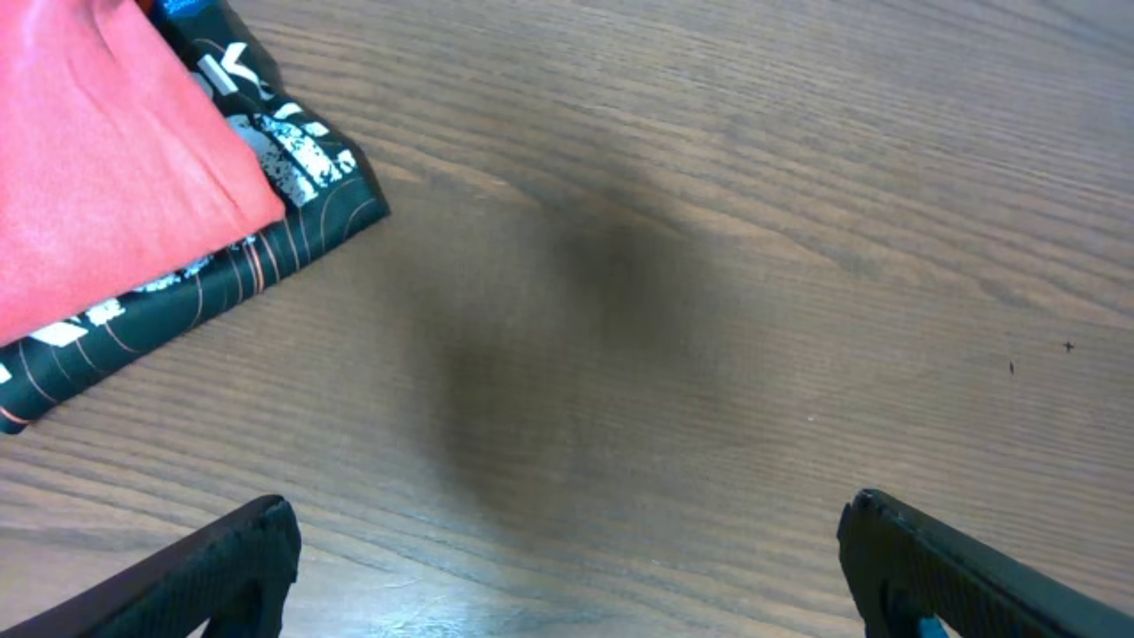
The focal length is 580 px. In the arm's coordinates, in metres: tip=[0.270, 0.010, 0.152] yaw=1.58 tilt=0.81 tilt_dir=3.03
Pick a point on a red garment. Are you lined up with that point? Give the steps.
Red garment: pixel (135, 188)
Going straight down, the gripper lands at: (522, 526)
Gap right in the image ≈ -0.147 m
Gap up in the image ≈ 0.114 m
Image right, in the arm's axes = (cos(yaw), sin(yaw)) = (cos(1.58), sin(1.58)) = (-0.009, 1.000)
Image up, in the arm's axes = (-sin(yaw), cos(yaw)) = (-1.000, -0.009)
Move = gap right * image right + gap up * image up = -0.147 * (-0.009, 1.000) + 0.114 * (-1.000, -0.009) = (-0.113, -0.148) m
New position = tip + move = (0.270, 0.010) + (-0.113, -0.148) = (0.157, -0.138) m
Length of the move = sqrt((-0.113)^2 + (-0.148)^2) = 0.186 m
Lined up (within 0.02 m)? 0.186 >= 0.02, so no
